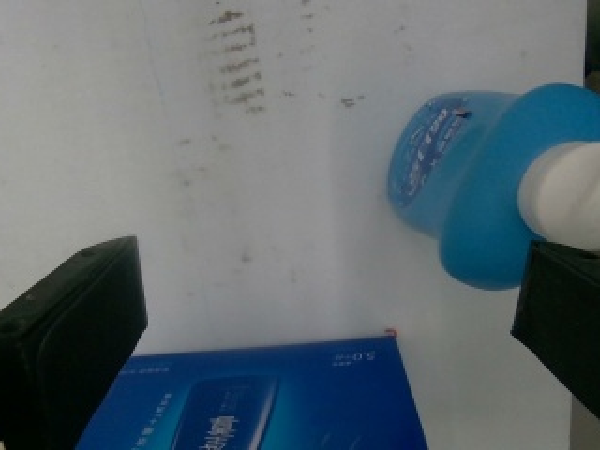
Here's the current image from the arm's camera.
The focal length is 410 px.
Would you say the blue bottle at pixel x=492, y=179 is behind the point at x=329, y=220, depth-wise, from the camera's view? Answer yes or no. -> No
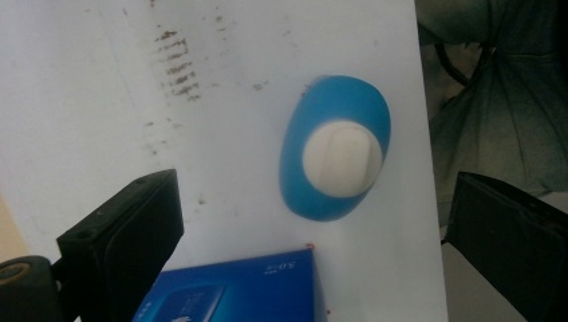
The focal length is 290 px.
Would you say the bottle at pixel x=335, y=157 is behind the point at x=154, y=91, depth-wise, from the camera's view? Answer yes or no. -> No
